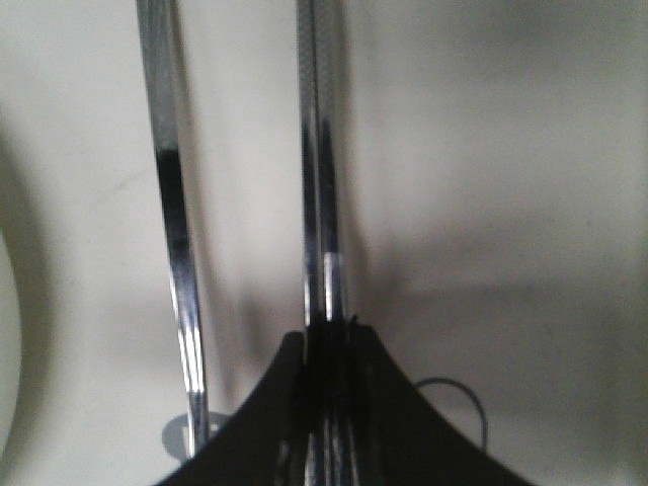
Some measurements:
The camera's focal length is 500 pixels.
Please report the distance between the lens and pixel column 359, row 89. (in cm)
13 centimetres
If you measured straight from pixel column 595, row 212 to pixel column 359, row 89 with a ruler, what would you get (cm)?
7 centimetres
Depth estimate for pixel column 604, row 156, please. (in cm)
12 centimetres
From where this photo was taken, how far away is pixel column 595, row 212 (cm)?
12 centimetres
Distance from camera to pixel column 455, row 112: does it exceed 9 centimetres?
yes
Depth estimate for pixel column 432, row 127, please. (in cm)
13 centimetres
i need the depth for pixel column 87, row 69
(in cm)
14 centimetres
Can you tell if pixel column 534, row 60 is more than 28 centimetres away from the camera?
no
